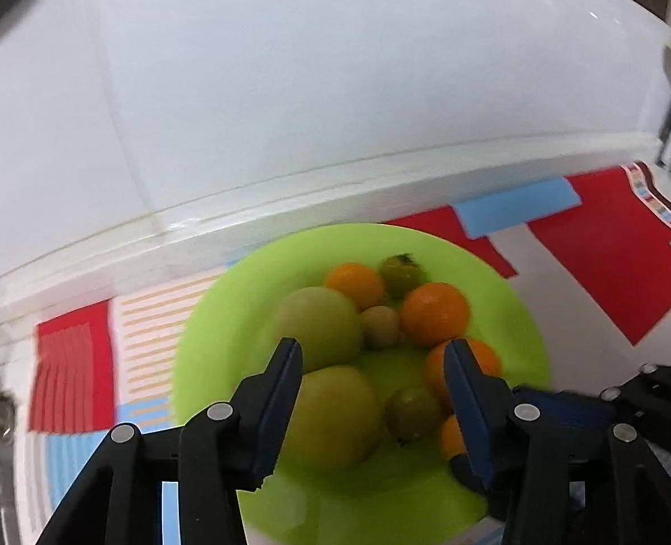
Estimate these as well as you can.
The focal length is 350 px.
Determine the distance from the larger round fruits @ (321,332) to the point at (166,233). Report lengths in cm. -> ~14.7 cm.
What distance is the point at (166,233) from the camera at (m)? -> ~0.235 m.
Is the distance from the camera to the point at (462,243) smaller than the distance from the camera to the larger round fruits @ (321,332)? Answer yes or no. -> No.
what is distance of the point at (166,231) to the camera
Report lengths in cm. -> ~23.5 cm.
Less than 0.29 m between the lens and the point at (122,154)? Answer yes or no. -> Yes.
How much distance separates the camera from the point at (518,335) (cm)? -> ~18.9 cm.
